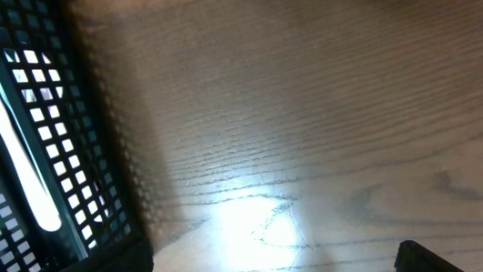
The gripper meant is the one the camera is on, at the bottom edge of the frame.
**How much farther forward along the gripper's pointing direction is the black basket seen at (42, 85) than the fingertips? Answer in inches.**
4.8

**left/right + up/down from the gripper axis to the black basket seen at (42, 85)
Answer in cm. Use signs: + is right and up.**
(-15.2, 3.1)

